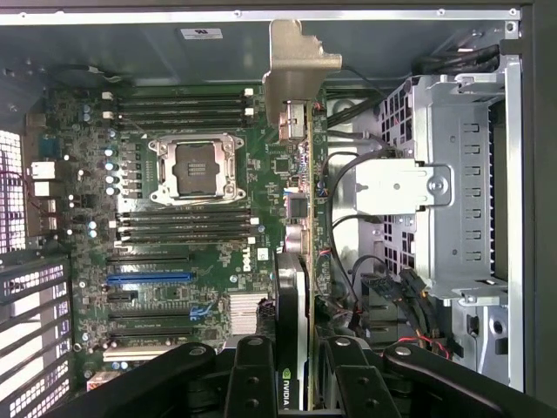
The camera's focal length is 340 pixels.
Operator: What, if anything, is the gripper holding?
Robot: An NVIDIA graphics card
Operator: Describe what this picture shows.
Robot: A black gripper holds an NVIDIA graphics card upright over the inside of an open computer case, with a green motherboard and an empty CPU socket visible below.
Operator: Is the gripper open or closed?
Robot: It is closed around the object between its fingers.
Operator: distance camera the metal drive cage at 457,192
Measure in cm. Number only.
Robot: 30.1
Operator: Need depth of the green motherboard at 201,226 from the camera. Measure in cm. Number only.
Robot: 37.2
